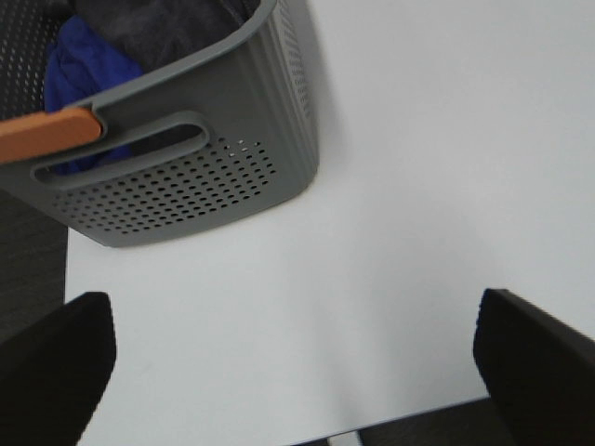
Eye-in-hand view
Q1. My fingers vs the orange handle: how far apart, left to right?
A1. 14 cm to the left

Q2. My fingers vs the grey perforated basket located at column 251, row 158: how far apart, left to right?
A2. 3 cm to the left

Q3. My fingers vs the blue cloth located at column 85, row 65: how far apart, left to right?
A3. 19 cm to the left

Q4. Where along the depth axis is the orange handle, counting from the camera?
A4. 27 cm

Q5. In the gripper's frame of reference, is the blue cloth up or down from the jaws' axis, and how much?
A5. 4 cm up

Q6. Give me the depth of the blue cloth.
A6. 43 cm

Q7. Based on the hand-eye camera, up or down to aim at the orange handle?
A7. up

